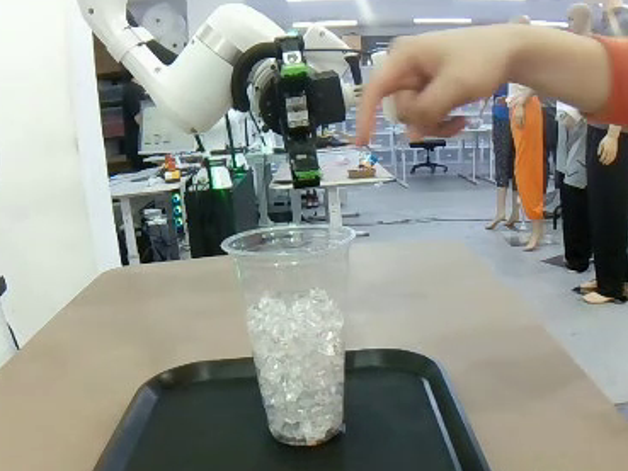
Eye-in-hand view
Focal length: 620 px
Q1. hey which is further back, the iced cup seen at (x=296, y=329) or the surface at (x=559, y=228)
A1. The surface at (x=559, y=228)

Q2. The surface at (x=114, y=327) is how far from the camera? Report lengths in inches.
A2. ~28.0 inches

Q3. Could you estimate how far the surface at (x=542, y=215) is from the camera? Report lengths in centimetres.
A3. ~426.4 centimetres

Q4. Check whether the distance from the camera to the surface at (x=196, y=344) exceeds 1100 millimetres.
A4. No

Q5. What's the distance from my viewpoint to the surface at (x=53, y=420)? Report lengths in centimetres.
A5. ~48.2 centimetres

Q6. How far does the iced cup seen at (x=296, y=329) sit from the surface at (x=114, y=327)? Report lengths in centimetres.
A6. ~39.1 centimetres

